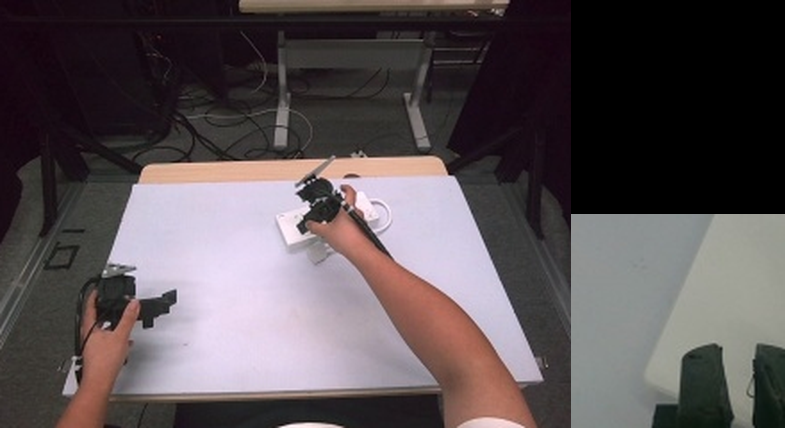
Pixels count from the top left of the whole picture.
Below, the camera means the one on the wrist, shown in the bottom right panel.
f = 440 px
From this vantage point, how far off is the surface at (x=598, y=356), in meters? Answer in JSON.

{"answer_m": 0.174}

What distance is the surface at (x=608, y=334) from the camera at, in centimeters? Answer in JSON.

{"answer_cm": 17.6}

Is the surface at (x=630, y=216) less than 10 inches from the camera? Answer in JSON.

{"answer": true}

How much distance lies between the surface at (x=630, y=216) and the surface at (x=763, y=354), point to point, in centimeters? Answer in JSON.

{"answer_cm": 11.5}

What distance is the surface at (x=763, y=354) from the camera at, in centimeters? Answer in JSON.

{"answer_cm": 9.3}

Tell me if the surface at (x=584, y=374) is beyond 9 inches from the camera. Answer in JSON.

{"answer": false}

